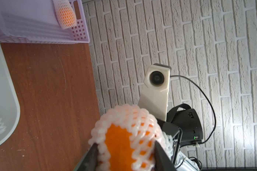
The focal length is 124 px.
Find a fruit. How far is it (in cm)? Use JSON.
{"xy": [117, 152], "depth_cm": 7.9}
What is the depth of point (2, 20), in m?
0.214
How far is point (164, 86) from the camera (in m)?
0.199
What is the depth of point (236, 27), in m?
0.591
